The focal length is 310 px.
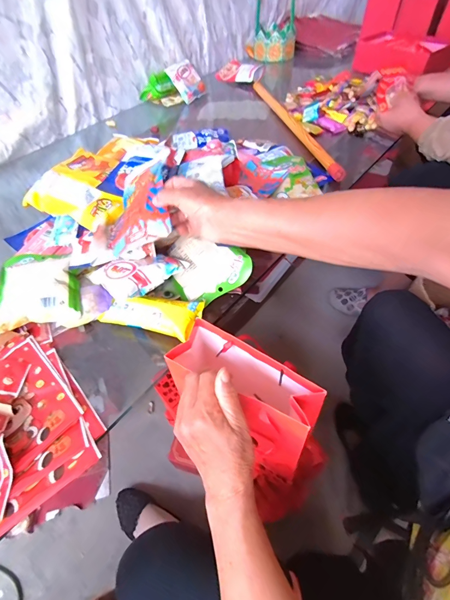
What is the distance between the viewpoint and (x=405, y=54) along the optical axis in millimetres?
1079

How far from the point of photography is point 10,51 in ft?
2.432

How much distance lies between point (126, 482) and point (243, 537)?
61.7 cm

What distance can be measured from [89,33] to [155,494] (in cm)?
122.0

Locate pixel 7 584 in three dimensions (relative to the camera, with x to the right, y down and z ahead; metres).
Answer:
(-0.469, 0.613, 0.666)

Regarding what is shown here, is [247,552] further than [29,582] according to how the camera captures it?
No

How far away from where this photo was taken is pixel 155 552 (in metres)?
0.363

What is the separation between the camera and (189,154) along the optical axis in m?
0.606

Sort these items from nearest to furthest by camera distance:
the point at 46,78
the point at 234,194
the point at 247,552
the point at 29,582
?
1. the point at 247,552
2. the point at 234,194
3. the point at 29,582
4. the point at 46,78

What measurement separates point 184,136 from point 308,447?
31.89 inches

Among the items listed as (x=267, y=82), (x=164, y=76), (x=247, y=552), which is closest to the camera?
(x=247, y=552)

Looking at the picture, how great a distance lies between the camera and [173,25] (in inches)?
39.94

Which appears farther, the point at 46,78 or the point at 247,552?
the point at 46,78

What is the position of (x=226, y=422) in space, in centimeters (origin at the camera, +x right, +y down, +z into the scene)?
(0.2, 12.0, 30.3)

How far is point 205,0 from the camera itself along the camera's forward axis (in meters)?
1.046

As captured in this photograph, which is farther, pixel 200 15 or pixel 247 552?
pixel 200 15

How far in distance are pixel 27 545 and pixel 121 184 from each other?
81.3 cm

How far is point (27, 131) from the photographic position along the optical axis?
2.740 feet

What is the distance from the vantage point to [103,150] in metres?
0.697

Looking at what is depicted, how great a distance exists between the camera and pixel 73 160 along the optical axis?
0.605 meters

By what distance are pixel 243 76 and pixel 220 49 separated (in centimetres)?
19.3

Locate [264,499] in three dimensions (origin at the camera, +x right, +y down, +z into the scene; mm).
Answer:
(67, 336, 522)

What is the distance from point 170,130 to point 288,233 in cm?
100.5
